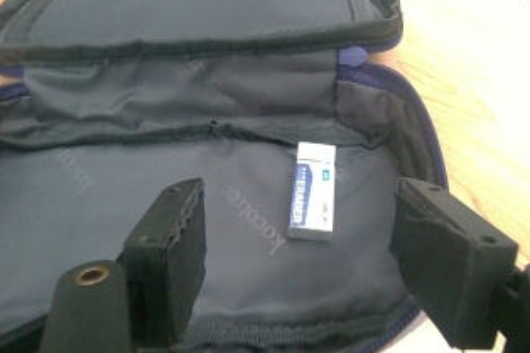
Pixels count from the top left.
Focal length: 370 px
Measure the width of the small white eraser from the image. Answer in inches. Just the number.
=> 0.6
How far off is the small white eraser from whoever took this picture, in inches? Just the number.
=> 6.1
